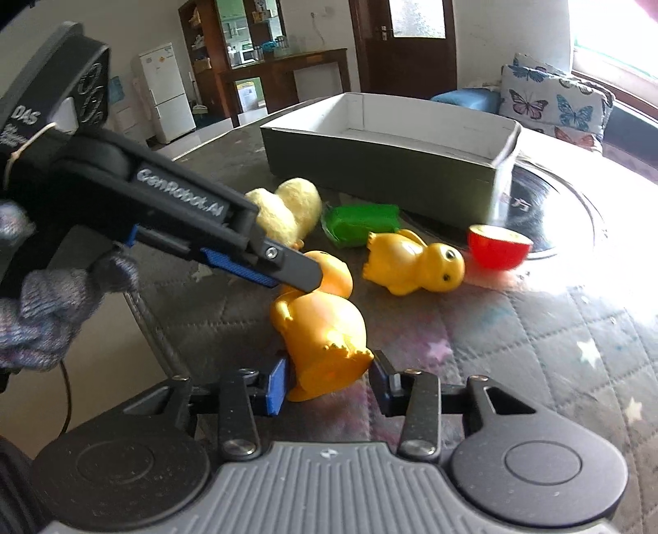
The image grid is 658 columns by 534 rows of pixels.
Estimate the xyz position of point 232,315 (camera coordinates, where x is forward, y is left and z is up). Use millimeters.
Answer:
(228, 76, -24)

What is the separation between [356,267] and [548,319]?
158 mm

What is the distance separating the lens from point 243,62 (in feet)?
10.807

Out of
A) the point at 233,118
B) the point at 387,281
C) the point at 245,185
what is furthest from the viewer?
the point at 233,118

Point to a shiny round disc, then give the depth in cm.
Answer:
(554, 205), 28.1 cm

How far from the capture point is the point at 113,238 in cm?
10.7

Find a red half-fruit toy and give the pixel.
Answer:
(498, 250)

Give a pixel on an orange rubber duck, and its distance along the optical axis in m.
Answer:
(324, 328), 0.126 m

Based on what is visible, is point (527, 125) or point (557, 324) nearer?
point (557, 324)

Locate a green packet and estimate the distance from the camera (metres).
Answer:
(362, 222), 0.241 metres

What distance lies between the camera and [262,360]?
0.197 m

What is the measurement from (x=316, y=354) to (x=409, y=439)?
0.065 meters

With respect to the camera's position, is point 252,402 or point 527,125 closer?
point 252,402

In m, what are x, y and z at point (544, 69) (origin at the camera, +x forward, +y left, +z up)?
(1.021, -1.167, 1.174)

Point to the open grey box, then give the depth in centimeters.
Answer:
(370, 173), 28.6 centimeters

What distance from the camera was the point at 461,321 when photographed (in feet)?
0.639

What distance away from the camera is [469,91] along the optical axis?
122.5 centimetres

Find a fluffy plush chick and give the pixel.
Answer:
(287, 209)

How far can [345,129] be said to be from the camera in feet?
1.541

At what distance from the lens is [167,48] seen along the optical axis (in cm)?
259.5

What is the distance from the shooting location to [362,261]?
249 millimetres

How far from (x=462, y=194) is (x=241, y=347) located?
0.218m

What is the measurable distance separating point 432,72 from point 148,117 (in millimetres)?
3657
